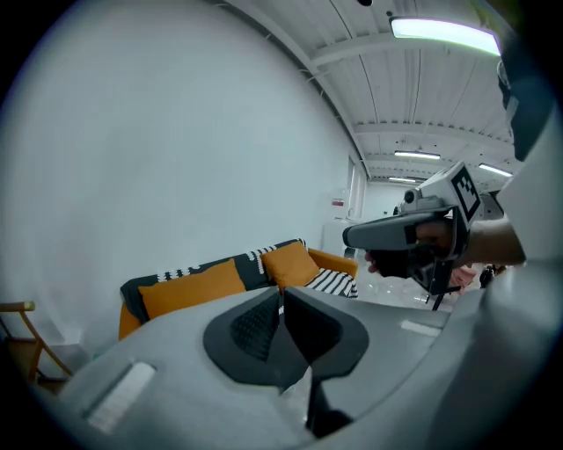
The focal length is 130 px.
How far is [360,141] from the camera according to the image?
2.92 metres

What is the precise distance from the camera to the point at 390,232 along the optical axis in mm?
113

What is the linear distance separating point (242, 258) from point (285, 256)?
14.27 inches

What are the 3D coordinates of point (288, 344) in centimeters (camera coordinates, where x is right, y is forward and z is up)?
(3.1, 52.9, -60.4)

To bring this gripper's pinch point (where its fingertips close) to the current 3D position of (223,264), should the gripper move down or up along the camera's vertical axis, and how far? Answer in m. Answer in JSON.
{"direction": "down", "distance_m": 0.190}

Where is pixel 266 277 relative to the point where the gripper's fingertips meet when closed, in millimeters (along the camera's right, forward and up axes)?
(-135, 913, -381)

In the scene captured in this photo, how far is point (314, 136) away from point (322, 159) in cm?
34.3

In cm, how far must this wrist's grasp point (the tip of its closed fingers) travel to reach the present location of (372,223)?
10.3

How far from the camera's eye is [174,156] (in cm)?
54.1

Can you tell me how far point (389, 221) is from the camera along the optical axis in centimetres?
11.3

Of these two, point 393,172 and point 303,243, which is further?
point 393,172

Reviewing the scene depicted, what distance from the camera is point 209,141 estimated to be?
669 millimetres

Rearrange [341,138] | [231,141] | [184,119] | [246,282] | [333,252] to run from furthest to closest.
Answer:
1. [341,138]
2. [333,252]
3. [246,282]
4. [231,141]
5. [184,119]

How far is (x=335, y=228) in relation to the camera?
1881 millimetres

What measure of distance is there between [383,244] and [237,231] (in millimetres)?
898

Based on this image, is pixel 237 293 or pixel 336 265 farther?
pixel 336 265

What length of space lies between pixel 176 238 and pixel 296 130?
57.18 inches

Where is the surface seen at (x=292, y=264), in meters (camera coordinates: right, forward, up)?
(0.089, 1.077, -0.346)

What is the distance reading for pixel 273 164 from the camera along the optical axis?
3.531ft

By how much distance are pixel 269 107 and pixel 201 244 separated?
122.3 centimetres

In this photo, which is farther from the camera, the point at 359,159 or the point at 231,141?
the point at 359,159

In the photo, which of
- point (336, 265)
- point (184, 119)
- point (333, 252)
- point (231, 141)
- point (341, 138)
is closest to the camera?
point (184, 119)

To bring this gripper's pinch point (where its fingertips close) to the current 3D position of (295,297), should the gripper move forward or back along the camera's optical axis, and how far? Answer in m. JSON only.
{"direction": "back", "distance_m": 0.023}

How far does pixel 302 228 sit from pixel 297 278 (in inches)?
26.26

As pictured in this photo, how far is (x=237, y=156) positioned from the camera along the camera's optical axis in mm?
826

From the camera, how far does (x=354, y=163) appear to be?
342.0 centimetres

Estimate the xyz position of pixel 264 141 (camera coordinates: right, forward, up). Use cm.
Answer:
(-14.1, 96.8, 67.0)
